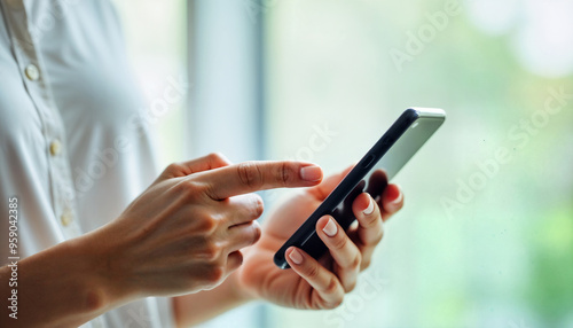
object length the smartphone: 14.3 cm
